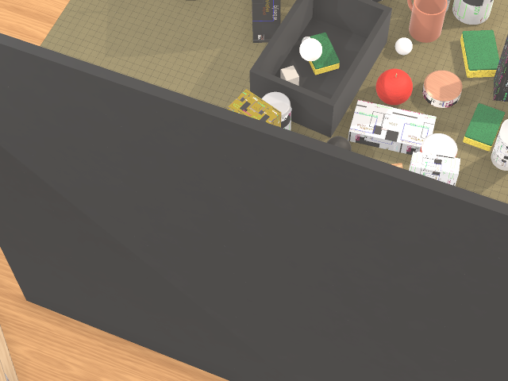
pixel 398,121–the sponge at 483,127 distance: 0.19 meters
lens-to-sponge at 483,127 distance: 2.23 meters
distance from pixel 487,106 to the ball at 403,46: 0.24 meters
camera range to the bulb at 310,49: 2.27 meters
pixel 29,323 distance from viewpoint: 2.83 meters
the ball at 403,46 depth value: 2.34 meters
